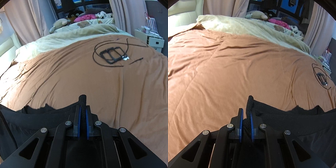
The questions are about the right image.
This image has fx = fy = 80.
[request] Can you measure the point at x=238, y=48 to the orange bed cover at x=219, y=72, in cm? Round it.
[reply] roughly 21 centimeters
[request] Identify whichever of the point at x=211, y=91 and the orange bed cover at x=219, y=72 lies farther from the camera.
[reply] It's the orange bed cover at x=219, y=72.
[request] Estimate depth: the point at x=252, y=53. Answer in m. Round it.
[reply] Roughly 0.41 meters from the viewpoint.
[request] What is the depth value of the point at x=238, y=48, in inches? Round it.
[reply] About 17 inches.
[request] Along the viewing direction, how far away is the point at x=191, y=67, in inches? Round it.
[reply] It's 11 inches away.
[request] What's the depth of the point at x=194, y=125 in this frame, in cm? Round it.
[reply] About 14 centimeters.
